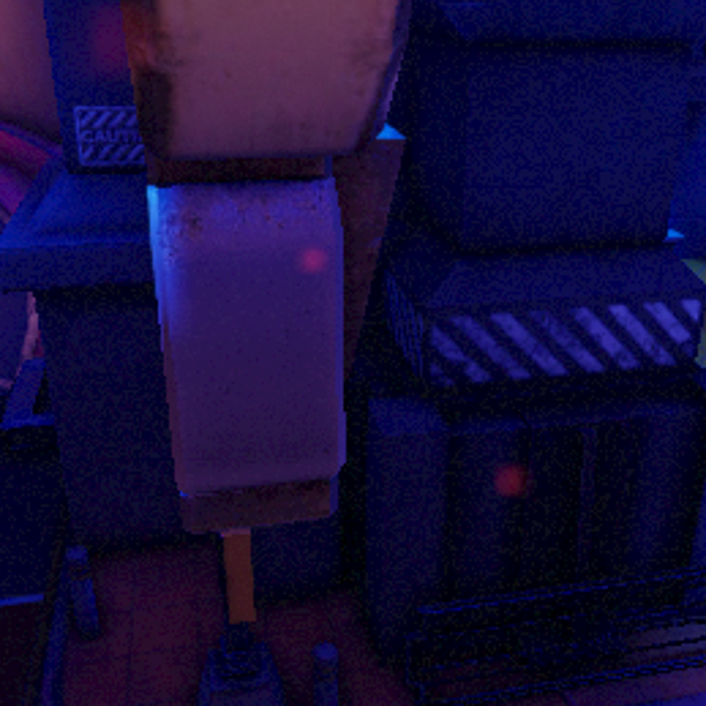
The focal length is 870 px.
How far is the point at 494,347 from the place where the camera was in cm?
839

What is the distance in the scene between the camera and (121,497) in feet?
34.3

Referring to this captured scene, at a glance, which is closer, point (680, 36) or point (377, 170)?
point (377, 170)

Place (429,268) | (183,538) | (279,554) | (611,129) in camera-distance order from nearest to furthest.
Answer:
(611,129) → (429,268) → (279,554) → (183,538)

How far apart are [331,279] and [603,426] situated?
24.2 feet

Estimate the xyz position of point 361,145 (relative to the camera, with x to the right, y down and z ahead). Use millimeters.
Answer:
(13, -243, 1024)

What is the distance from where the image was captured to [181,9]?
2.66ft

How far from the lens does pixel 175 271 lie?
4.43ft

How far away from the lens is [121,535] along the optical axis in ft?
35.0

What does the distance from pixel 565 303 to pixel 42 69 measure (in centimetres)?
2369

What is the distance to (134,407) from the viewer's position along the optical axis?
395 inches

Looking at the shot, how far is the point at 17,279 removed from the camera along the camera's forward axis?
29.3 feet

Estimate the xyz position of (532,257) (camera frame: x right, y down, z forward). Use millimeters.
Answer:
(1756, -921, 8324)

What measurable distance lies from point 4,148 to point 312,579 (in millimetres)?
25557

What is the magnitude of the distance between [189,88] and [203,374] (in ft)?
2.04

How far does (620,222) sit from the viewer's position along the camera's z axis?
27.4ft

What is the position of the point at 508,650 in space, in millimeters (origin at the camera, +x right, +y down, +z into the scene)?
(1658, 3122, 9091)

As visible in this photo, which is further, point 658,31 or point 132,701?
point 132,701

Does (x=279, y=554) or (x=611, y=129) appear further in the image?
(x=279, y=554)

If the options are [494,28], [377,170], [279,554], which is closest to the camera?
[377,170]

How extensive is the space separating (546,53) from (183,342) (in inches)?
276

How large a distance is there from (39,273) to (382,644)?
200 inches

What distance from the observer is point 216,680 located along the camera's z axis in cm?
770
